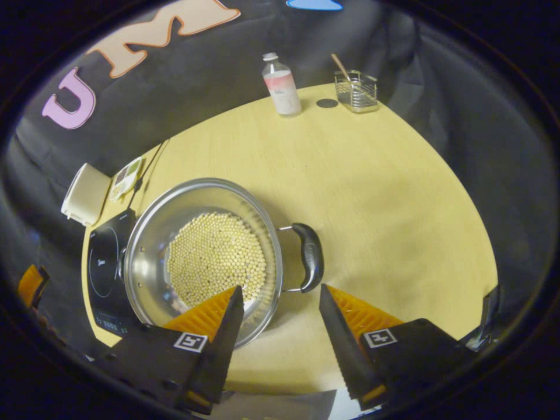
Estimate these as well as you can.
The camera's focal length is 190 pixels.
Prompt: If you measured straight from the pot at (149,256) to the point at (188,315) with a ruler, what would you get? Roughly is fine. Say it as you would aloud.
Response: twenty-five centimetres

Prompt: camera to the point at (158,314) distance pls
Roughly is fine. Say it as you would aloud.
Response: twenty-one centimetres

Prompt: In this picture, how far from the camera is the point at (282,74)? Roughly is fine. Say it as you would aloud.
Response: twenty-nine centimetres

